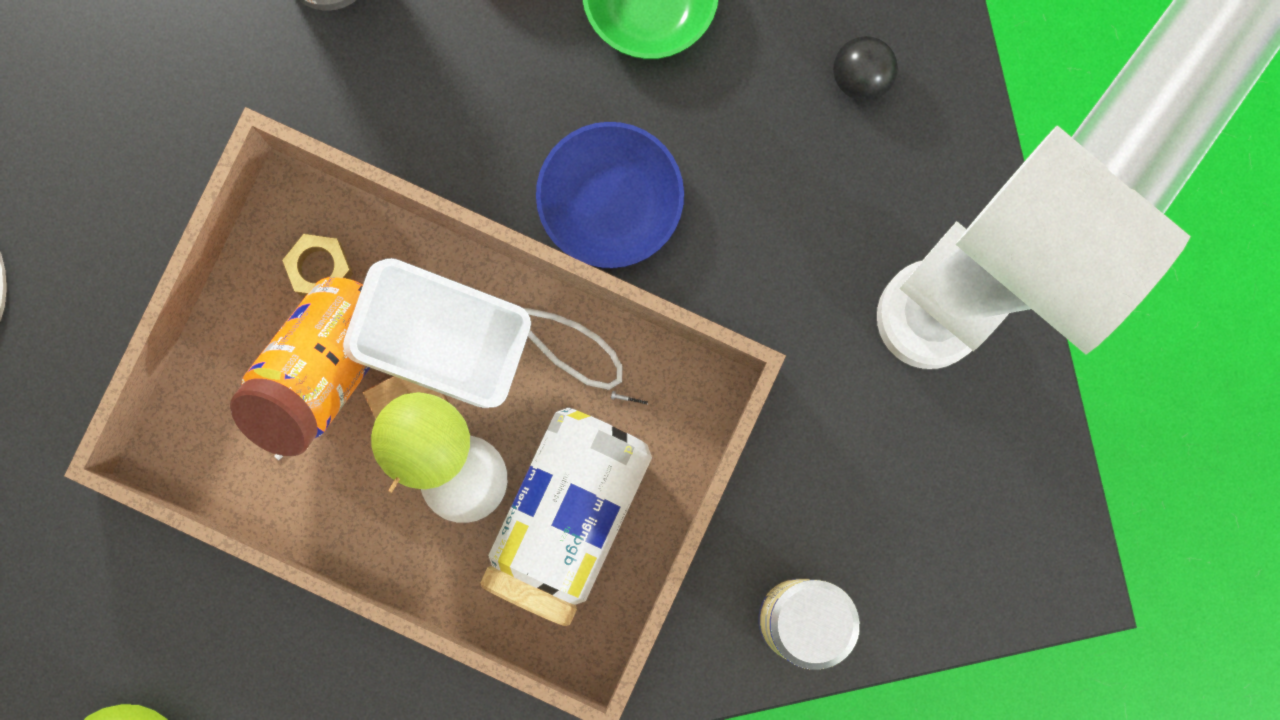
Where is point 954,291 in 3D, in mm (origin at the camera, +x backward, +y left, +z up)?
(-1039, -158, 34)

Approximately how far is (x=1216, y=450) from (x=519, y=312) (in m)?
1.074

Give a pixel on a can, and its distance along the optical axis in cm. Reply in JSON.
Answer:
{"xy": [809, 623], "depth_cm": 123.6}

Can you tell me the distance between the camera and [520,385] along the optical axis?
1381 millimetres

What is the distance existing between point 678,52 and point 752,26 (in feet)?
0.206

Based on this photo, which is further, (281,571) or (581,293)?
(581,293)

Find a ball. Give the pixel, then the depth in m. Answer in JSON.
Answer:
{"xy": [865, 68], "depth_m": 1.363}

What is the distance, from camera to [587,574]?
1.316 m

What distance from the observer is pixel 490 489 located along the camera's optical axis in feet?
4.353

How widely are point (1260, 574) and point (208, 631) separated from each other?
3.951ft

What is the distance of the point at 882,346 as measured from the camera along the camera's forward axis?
1.387 metres

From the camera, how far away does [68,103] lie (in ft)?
4.602

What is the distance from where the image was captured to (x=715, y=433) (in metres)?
1.378

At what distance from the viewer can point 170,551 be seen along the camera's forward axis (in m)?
1.373

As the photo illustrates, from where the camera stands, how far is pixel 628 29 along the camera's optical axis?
1.404m

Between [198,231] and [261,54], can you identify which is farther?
[261,54]

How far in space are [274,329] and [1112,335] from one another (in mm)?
1072

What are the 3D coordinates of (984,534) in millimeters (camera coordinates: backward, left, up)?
(-1375, -229, -116)

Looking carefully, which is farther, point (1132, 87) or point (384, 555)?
point (384, 555)
